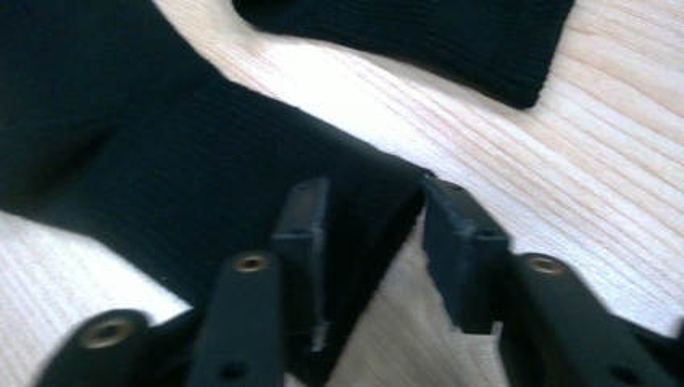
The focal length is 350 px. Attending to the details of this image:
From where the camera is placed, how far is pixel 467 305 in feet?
0.240

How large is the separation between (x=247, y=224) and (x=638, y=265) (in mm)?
117

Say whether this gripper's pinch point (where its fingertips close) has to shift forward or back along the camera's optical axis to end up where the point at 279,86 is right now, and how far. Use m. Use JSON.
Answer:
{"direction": "forward", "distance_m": 0.028}

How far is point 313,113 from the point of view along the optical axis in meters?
0.134

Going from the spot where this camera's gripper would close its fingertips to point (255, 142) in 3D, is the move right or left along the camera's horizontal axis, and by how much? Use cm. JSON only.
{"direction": "left", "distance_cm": 3.5}

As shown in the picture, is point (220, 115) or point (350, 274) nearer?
point (350, 274)

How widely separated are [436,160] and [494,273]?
6.0cm

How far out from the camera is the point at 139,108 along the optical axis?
0.403 ft

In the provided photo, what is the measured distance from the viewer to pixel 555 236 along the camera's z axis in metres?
0.110

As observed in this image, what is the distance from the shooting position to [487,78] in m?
0.131

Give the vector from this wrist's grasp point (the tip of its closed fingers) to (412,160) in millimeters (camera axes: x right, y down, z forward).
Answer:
(16, -18, 11)

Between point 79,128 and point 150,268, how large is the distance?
0.060 meters

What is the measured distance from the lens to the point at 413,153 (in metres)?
0.125

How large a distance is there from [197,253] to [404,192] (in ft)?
0.189

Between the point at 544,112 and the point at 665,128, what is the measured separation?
4.1 cm

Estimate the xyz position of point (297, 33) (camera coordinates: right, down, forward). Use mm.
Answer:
(-19, -68, 149)

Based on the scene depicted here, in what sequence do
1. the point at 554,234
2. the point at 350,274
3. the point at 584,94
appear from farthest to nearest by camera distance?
the point at 584,94 > the point at 554,234 > the point at 350,274

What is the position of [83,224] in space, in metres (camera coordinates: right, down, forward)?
(-0.086, 0.011, 0.116)

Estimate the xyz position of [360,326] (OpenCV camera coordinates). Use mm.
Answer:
(6, 39, 101)

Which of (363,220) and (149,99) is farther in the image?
(149,99)

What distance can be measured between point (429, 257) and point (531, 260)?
0.095 ft

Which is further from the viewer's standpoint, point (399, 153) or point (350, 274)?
point (399, 153)

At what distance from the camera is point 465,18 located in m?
0.139

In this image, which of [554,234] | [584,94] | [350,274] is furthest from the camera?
[584,94]

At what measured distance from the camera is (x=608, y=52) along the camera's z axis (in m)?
0.139

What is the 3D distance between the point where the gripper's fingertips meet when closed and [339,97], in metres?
0.051

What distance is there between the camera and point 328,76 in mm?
141
